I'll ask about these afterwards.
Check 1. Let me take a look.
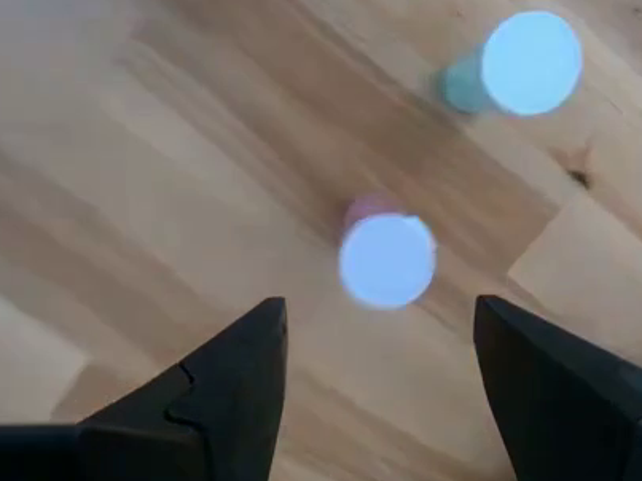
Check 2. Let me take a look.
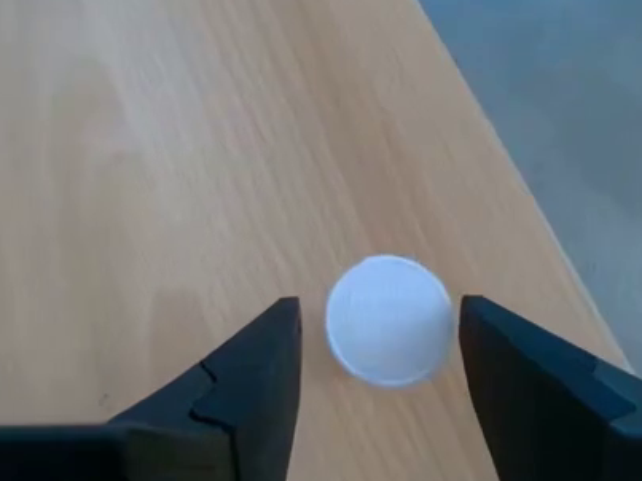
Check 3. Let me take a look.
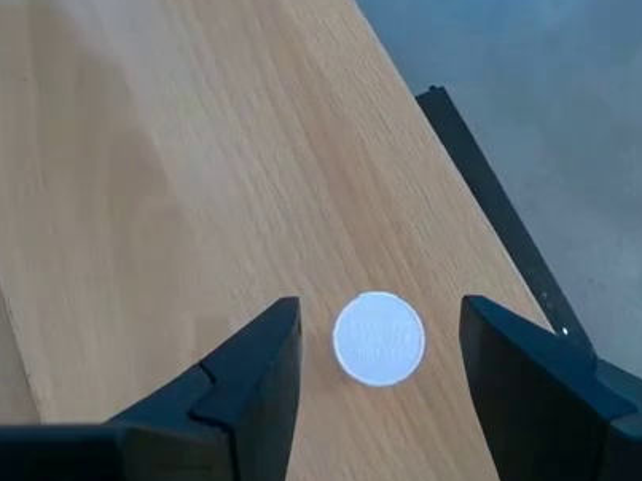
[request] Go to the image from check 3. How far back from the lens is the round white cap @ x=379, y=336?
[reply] 145mm
